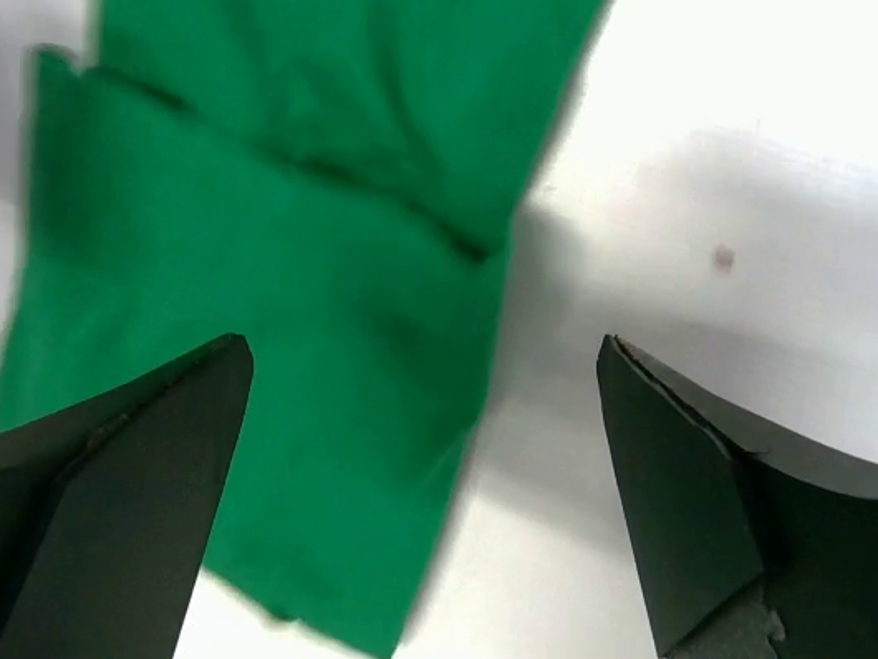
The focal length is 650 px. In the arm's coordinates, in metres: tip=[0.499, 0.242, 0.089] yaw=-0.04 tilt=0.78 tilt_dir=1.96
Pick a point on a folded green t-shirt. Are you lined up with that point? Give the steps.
Folded green t-shirt: pixel (285, 186)
Going straight down, the gripper lands at: (517, 290)
Offset right in the image ≈ -0.083 m
Offset up in the image ≈ 0.033 m
Image right, in the arm's axes = (cos(yaw), sin(yaw)) = (cos(-0.04), sin(-0.04)) = (0.999, -0.040)
Image up, in the arm's axes = (-sin(yaw), cos(yaw)) = (0.040, 0.999)
Move = offset right · image right + offset up · image up = -0.083 · (0.999, -0.040) + 0.033 · (0.040, 0.999) = (-0.082, 0.036) m
New position = tip + move = (0.499, 0.242) + (-0.082, 0.036) = (0.417, 0.278) m
Length of the move = √((-0.082)² + 0.036²) = 0.090 m
Lined up (within 0.02 m)? 0.090 ≥ 0.02, so no
